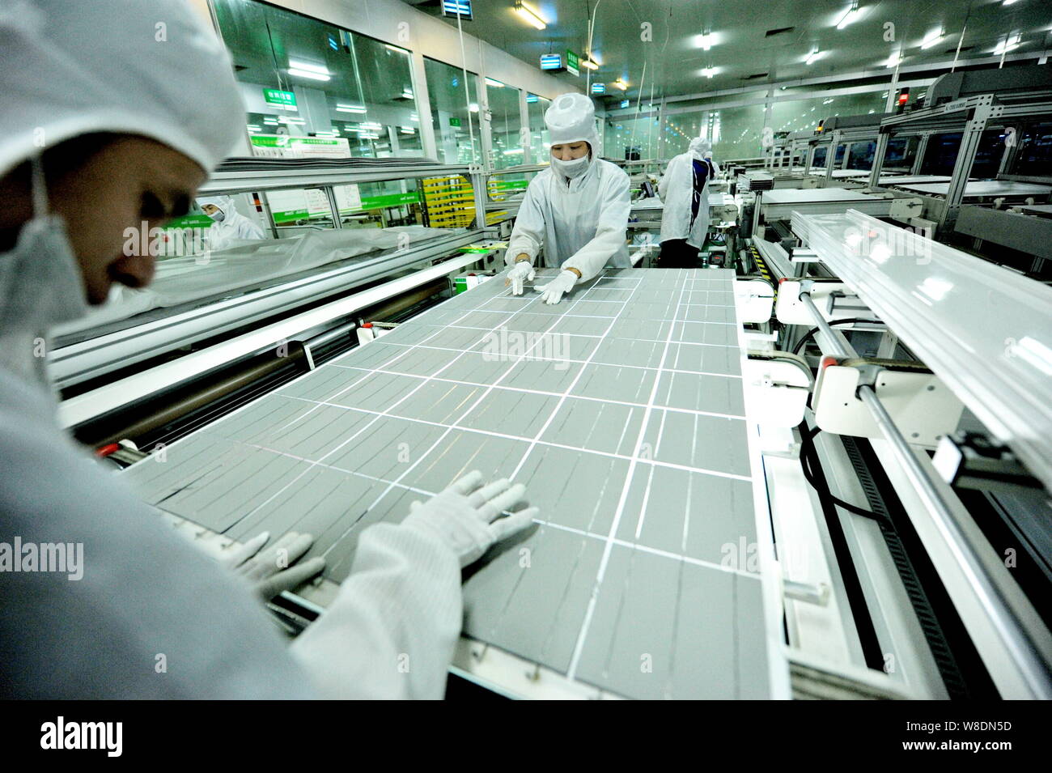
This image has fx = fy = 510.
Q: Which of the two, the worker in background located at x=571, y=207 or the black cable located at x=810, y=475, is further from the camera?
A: The worker in background.
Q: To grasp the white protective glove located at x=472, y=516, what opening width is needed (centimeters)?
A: 9.2 centimeters.
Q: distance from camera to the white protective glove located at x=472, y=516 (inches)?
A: 21.8 inches.
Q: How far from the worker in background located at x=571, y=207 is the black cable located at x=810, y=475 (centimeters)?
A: 117.9 centimeters.
